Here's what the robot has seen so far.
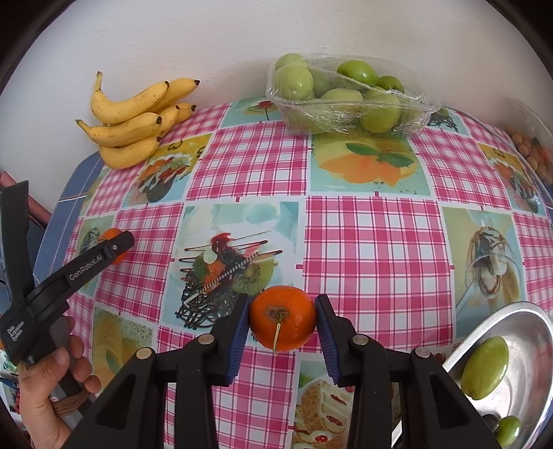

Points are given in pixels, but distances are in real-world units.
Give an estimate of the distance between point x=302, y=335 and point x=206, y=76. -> 36.4 cm
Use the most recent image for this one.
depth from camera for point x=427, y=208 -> 15.3 cm
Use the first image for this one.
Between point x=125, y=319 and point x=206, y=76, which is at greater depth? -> point x=206, y=76
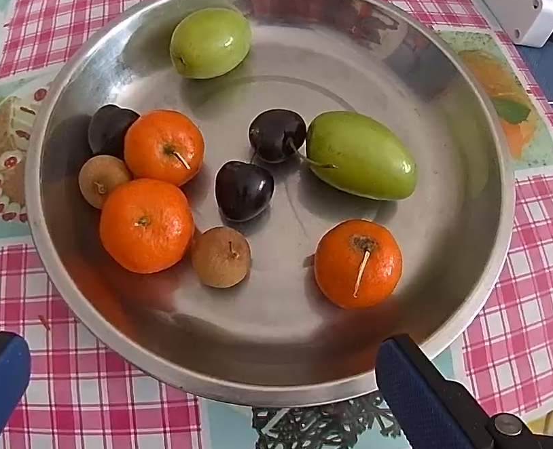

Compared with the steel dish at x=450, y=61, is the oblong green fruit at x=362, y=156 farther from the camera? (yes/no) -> no
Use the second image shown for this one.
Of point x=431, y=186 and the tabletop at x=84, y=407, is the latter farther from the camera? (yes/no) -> no
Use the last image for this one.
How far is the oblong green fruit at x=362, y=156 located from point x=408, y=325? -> 7.4 cm
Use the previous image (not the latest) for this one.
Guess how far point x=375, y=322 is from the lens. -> 13.0 cm
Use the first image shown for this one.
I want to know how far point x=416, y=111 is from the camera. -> 15.1 cm
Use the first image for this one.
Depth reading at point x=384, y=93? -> 15.0 cm
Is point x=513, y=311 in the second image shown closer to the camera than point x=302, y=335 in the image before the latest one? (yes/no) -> no
